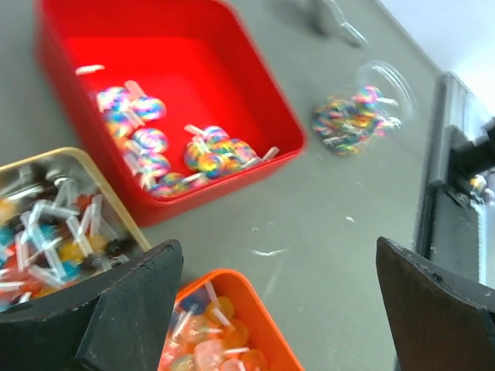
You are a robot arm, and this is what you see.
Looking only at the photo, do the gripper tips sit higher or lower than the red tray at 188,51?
lower
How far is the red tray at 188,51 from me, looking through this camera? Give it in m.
about 0.369 m
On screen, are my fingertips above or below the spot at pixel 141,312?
above
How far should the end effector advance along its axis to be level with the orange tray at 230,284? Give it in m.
about 0.039 m
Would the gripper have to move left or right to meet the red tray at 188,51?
left
